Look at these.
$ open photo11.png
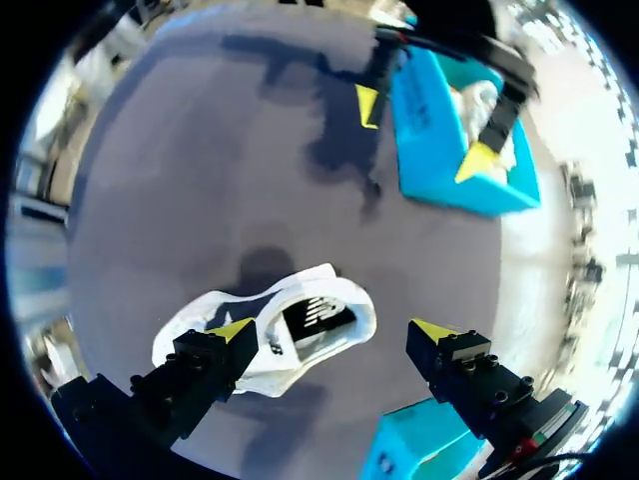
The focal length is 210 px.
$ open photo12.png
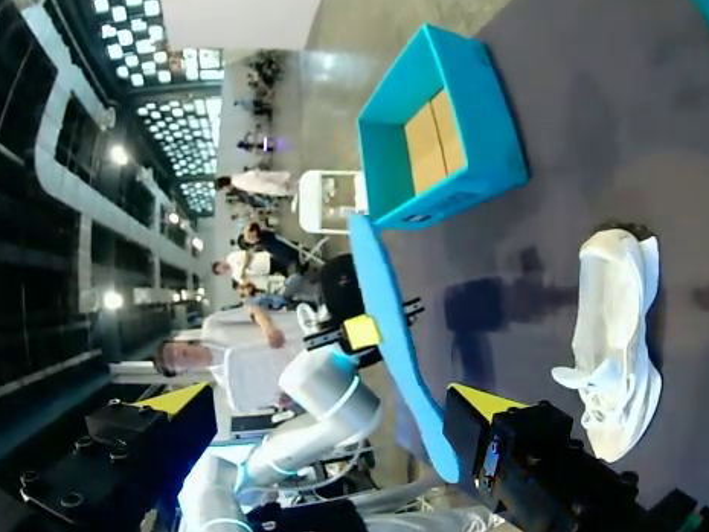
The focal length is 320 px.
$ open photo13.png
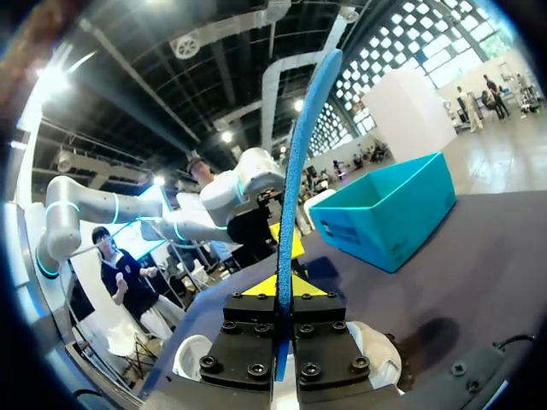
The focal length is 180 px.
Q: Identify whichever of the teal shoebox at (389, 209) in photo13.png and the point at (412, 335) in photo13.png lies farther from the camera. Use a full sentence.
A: Given the teal shoebox at (389, 209) in photo13.png and the point at (412, 335) in photo13.png, the farther one from the lens is the teal shoebox at (389, 209) in photo13.png.
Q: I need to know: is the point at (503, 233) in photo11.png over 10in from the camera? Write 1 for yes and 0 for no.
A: 1
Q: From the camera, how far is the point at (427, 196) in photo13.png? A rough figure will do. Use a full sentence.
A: In camera coordinates, the point at (427, 196) in photo13.png has a depth of 11in.
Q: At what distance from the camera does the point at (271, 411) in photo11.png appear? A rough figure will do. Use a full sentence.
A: The point at (271, 411) in photo11.png is at a depth of 10in.
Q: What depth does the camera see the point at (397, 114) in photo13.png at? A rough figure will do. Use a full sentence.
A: The camera's distance to the point at (397, 114) in photo13.png comes out to 163in.
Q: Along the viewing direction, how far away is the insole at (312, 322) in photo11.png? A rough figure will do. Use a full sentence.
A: The insole at (312, 322) in photo11.png is at a depth of 9in.
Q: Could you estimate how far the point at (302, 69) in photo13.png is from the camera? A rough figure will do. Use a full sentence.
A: Along the camera's viewing axis, the point at (302, 69) in photo13.png is 195in out.
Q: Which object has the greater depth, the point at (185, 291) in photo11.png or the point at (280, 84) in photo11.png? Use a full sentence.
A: Measured from the camera, the farther of the point at (185, 291) in photo11.png and the point at (280, 84) in photo11.png is the point at (280, 84) in photo11.png.
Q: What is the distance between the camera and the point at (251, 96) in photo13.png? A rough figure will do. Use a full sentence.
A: Measured from the camera, the point at (251, 96) in photo13.png is 211in away.
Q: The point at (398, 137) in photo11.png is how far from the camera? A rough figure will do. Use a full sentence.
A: The image puts the point at (398, 137) in photo11.png at a depth of 12in.
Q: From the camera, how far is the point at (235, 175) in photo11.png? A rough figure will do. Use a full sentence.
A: The camera depth at the point at (235, 175) in photo11.png is 10in.
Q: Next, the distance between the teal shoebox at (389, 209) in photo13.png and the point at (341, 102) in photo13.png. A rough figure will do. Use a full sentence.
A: The segment joining the teal shoebox at (389, 209) in photo13.png and the point at (341, 102) in photo13.png has a length of 313in.
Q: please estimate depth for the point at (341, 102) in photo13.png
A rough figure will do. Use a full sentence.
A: The point at (341, 102) in photo13.png sits 251in from the camera.
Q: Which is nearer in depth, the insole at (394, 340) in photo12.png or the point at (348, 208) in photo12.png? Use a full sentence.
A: Of the insole at (394, 340) in photo12.png and the point at (348, 208) in photo12.png, nearest the camera position is the insole at (394, 340) in photo12.png.
